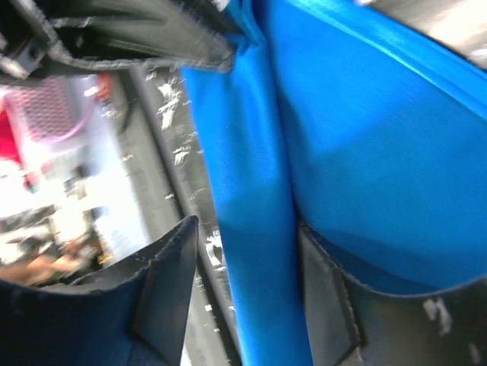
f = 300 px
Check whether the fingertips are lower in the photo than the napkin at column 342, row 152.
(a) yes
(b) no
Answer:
(a) yes
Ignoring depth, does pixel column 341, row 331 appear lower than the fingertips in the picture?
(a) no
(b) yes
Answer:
(b) yes
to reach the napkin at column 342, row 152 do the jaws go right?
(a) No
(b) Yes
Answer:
(b) Yes
